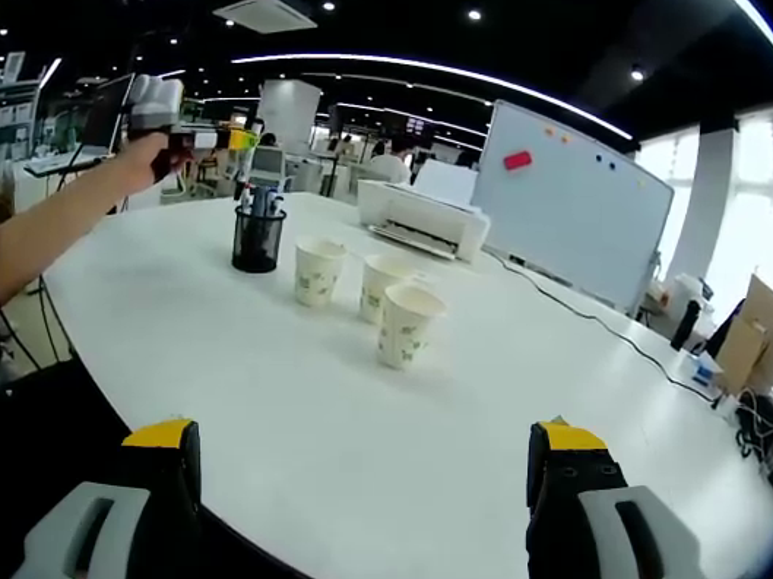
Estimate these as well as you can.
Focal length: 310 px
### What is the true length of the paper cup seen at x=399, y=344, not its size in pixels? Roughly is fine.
close to 10 cm

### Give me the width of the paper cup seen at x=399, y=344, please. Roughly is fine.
It measures about 6 cm.

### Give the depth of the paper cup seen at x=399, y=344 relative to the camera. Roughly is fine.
The depth is 34 cm.

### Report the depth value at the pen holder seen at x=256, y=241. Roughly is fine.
Close to 48 cm.

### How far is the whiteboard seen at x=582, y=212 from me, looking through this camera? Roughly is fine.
Looks like 98 cm.

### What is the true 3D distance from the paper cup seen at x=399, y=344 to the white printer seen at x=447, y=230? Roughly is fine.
approx 66 cm

